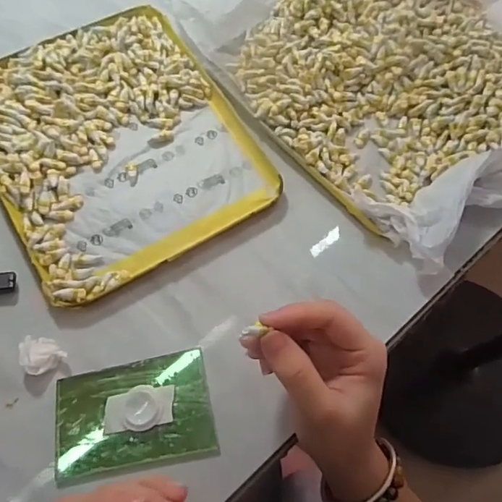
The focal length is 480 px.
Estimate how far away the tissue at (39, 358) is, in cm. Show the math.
Endpoints: (18, 355), (67, 355)
Physical span ≈ 3.4 cm
Span in pixels = 67 − 18 = 49 px
Distance from the camera = focal length × physical span / span in pixels = 480 × 3.4 / 49 = 33.3 cm
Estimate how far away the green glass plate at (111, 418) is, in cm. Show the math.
Endpoints: (55, 434), (211, 401)
Physical span ≈ 10.8 cm
Span in pixels = √((211 − 55)² + (434 − 401)²) = 159 px
Distance from the camera = focal length × physical span / span in pixels = 480 × 10.8 / 159 = 32.6 cm
